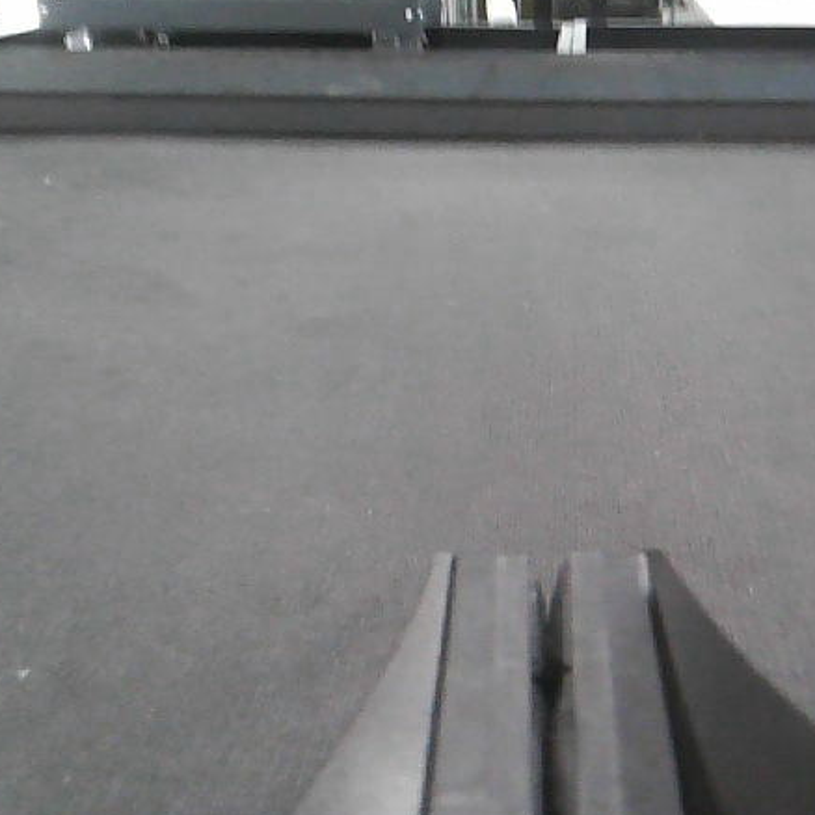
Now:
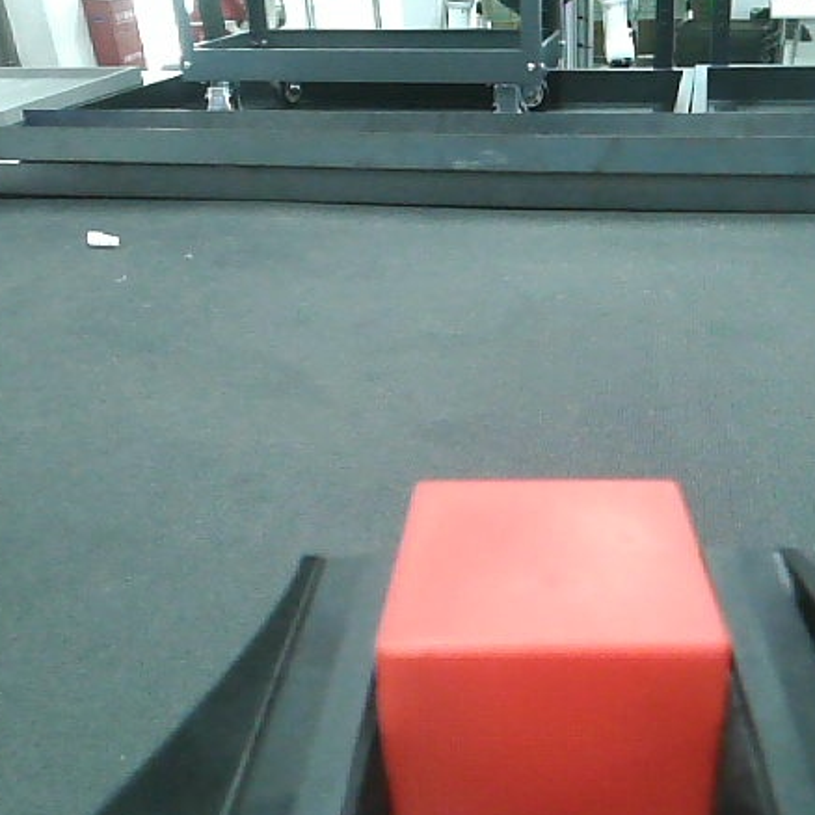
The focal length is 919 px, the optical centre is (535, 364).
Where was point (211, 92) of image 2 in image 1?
[69, 36]
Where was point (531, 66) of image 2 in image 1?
[409, 13]
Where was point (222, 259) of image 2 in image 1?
[83, 183]
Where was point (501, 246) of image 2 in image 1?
[378, 170]
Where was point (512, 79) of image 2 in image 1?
[391, 27]
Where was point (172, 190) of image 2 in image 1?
[27, 122]
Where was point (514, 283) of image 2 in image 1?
[391, 201]
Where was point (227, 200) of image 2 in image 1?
[89, 131]
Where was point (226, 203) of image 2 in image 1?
[87, 134]
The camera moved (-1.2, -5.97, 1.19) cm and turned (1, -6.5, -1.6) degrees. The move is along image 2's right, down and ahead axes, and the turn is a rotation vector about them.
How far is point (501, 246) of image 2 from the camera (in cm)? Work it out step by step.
Same point in image 1: (378, 170)
Lens distortion: small
Corrected for the turn = (378, 170) rotated by (-1, 6.5, 1.6) degrees = (489, 186)
Parallax in y = 186 − 246 = -60 px
Pixels from centre = 186 − 364 = -178 px
Depth = (focal length × move down − pixels from centre × move ahead) ÷ parallax = (919 × (-5.97) − (-178) × 1.19) ÷ (-60) = (-5486.43 − (-211.82)) ÷ (-60) = -5274.61 ÷ (-60) = 87.9 cm
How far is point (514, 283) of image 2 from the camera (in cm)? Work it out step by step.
Same point in image 1: (391, 201)
Lens distortion: small
Corrected for the turn = (391, 201) rotated by (-1, 6.5, 1.6) degrees = (501, 217)
Parallax in y = 217 − 283 = -66 px
Pixels from centre = 217 − 364 = -147 px
Depth = (focal length × move down − pixels from centre × move ahead) ÷ parallax = (919 × (-5.97) − (-147) × 1.19) ÷ (-66) = (-5486.43 − (-174.93)) ÷ (-66) = -5311.5 ÷ (-66) = 80.5 cm
